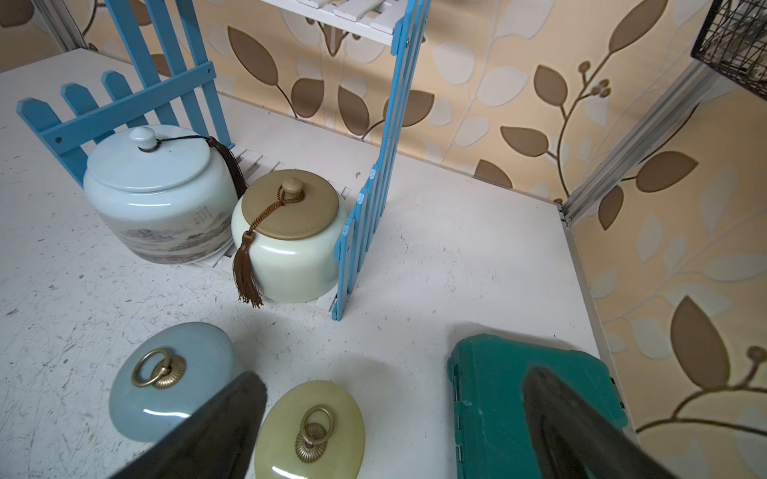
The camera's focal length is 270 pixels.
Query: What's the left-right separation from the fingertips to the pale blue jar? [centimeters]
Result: Left: 22.4 cm
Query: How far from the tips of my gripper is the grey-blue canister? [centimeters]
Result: 20.1 cm
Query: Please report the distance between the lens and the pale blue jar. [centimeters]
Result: 25.7 cm
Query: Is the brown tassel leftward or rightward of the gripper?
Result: Left
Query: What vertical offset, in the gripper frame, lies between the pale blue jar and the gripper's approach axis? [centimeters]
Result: Up: 0.5 cm
